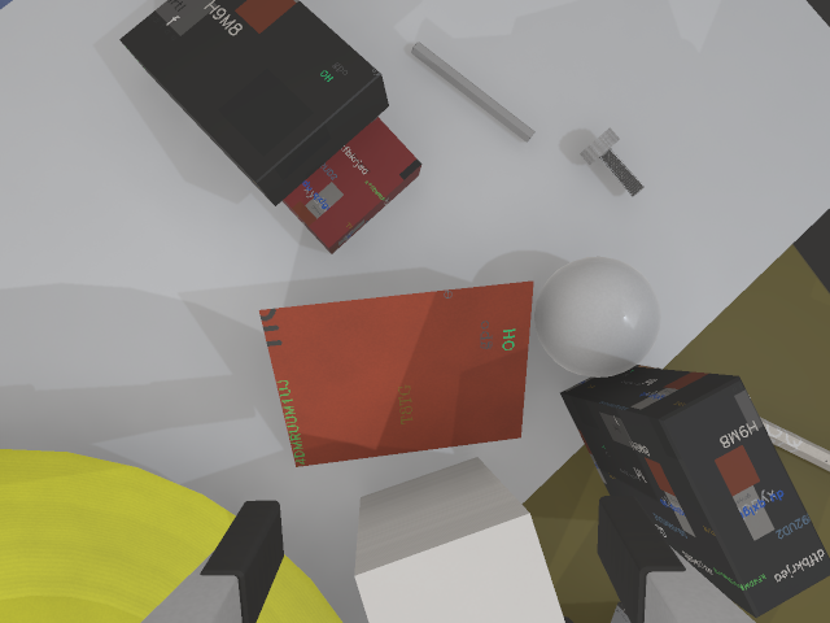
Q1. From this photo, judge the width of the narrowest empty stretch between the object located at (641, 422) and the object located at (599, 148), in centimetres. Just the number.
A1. 6.6

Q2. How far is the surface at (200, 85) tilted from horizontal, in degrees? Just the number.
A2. 14

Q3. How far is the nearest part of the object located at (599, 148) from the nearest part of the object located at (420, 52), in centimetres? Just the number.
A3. 1.9

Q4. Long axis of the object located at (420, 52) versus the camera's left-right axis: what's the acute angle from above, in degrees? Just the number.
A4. 37

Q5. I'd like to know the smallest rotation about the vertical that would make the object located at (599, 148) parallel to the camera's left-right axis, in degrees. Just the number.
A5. 49

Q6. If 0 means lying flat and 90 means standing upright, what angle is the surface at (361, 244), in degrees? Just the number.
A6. 0

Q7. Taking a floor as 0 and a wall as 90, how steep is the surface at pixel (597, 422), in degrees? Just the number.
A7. 90

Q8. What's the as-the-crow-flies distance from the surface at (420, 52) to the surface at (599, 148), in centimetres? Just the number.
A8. 7.8

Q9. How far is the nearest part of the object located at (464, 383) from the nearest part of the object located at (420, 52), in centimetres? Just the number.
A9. 6.0

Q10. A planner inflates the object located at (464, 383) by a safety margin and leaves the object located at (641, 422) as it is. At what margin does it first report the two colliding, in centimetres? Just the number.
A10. 1.7

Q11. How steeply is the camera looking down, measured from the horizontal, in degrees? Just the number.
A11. 85

